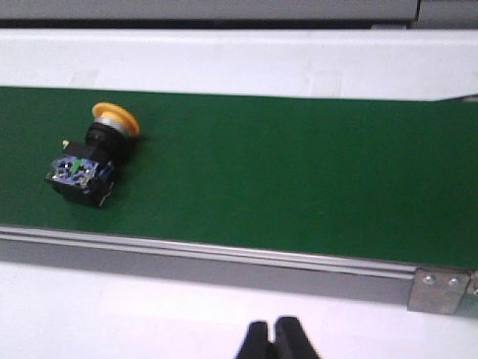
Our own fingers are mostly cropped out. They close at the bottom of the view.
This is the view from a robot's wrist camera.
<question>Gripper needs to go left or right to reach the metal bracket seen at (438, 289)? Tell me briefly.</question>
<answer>Right for the metal bracket seen at (438, 289).</answer>
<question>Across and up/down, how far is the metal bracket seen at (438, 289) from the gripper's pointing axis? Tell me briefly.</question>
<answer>Move the gripper 109 mm right and 86 mm down.</answer>
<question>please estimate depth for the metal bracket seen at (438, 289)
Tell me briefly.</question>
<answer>330 mm.</answer>
